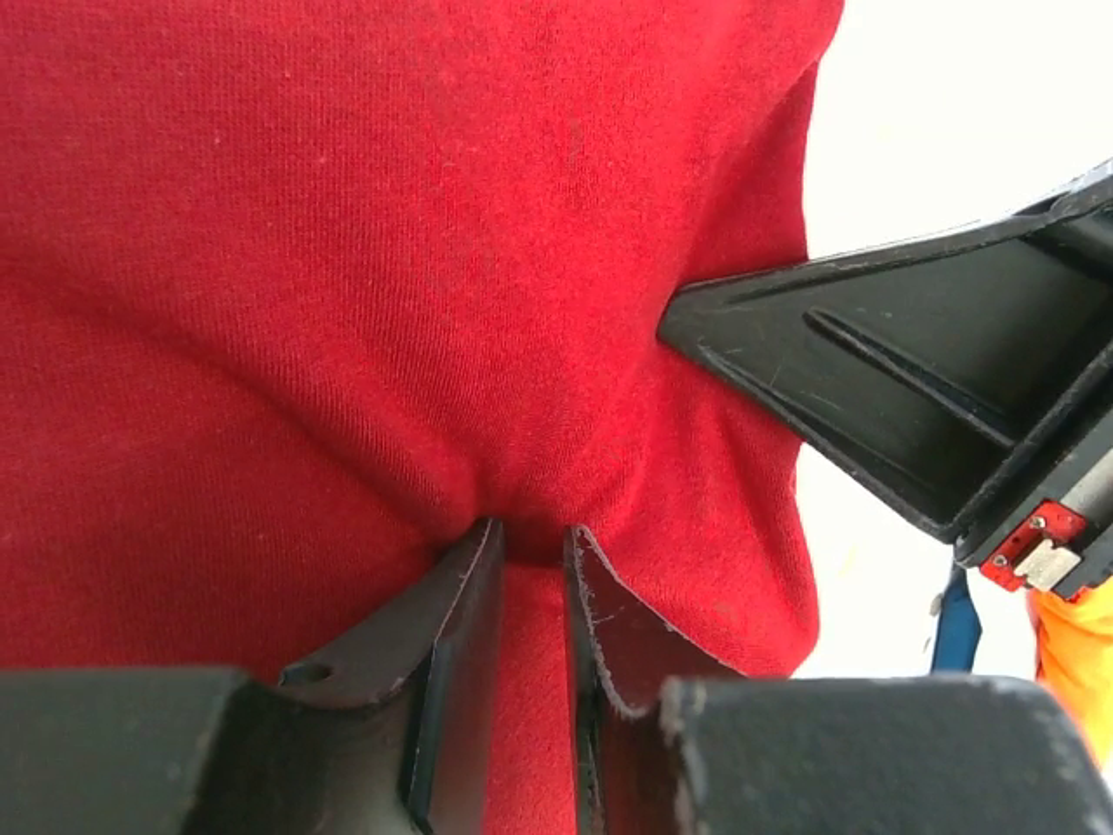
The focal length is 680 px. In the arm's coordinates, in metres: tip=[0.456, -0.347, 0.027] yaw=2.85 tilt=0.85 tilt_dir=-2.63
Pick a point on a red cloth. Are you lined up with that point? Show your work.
Red cloth: pixel (345, 261)
Where the gripper would land if it went straight down: (530, 535)
Gap right in the image ≈ -0.041 m
Gap up in the image ≈ 0.059 m
Image right, in the arm's axes = (cos(yaw), sin(yaw)) = (cos(2.85), sin(2.85)) = (-0.958, 0.287)
Image up, in the arm's axes = (-sin(yaw), cos(yaw)) = (-0.287, -0.958)
Move = gap right * image right + gap up * image up = -0.041 * (-0.958, 0.287) + 0.059 * (-0.287, -0.958) = (0.022, -0.068) m
New position = tip + move = (0.456, -0.347) + (0.022, -0.068) = (0.478, -0.415) m
Distance to move = sqrt(0.022^2 + (-0.068)^2) = 0.071 m
Lined up (within 0.02 m)? 0.071 >= 0.02, so no
